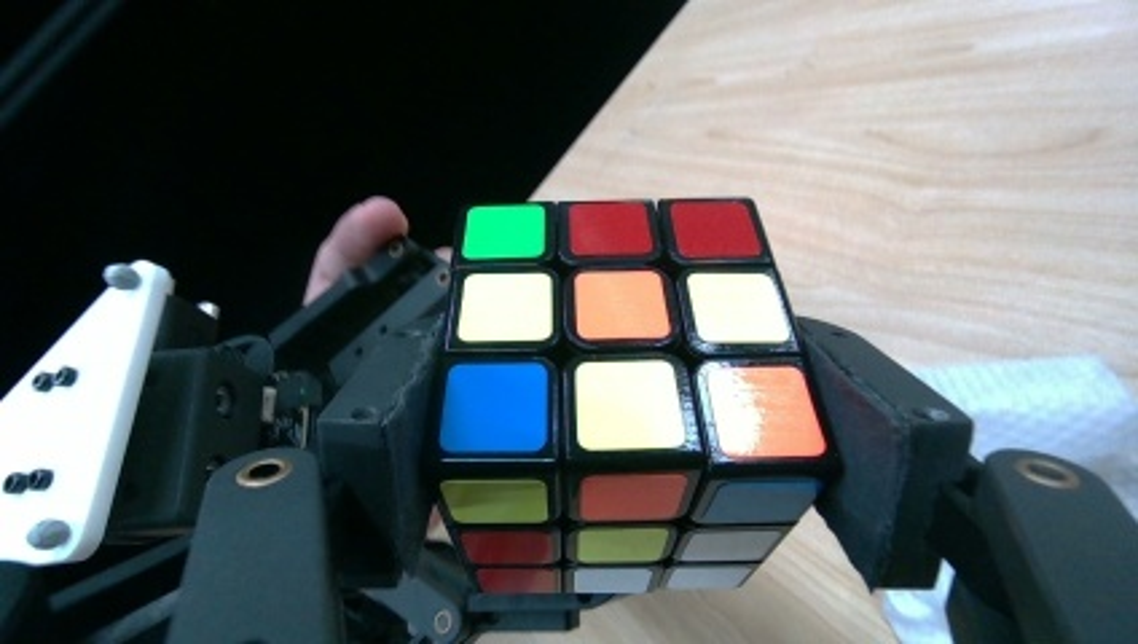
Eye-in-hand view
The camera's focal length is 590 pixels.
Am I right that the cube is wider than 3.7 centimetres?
yes
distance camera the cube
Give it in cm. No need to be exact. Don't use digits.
nine centimetres
